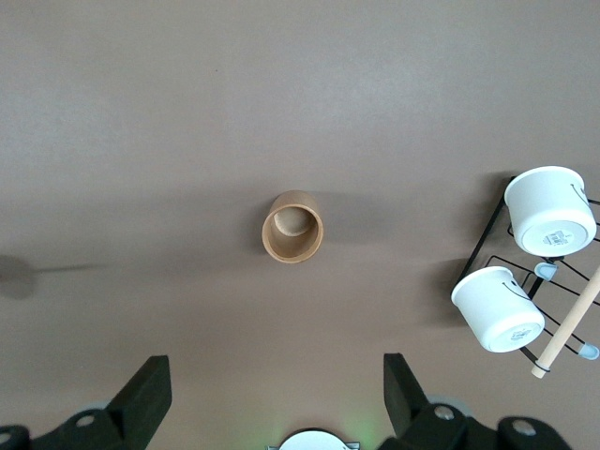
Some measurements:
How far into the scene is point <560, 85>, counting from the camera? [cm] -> 53.7
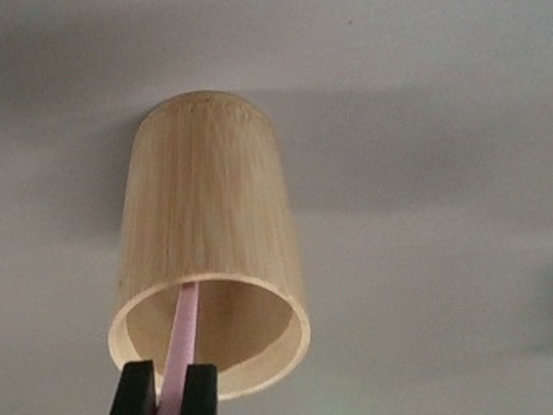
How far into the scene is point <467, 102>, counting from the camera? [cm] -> 34.2
